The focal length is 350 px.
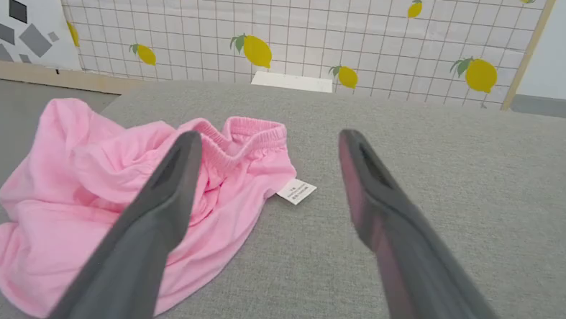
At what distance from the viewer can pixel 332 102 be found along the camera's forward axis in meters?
0.448

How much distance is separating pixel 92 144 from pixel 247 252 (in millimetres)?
134

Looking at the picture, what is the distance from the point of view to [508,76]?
883 mm

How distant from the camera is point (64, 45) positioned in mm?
977

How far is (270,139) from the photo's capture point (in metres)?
0.320

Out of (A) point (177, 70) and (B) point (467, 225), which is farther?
(A) point (177, 70)

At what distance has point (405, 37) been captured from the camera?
0.857 m

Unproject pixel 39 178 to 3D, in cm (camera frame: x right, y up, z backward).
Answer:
(-17.5, -1.4, -24.3)

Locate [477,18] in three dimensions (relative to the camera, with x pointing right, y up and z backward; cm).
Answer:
(44.3, 32.2, -80.9)

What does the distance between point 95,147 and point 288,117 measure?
0.227m

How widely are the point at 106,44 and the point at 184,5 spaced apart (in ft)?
0.937

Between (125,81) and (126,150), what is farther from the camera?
(125,81)

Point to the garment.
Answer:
(113, 209)

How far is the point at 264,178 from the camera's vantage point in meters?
0.302

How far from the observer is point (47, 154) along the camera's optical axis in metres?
0.245

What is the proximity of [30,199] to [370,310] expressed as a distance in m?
0.244

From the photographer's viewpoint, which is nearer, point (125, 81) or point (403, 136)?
point (403, 136)

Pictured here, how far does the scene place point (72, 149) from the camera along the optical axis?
24.0cm
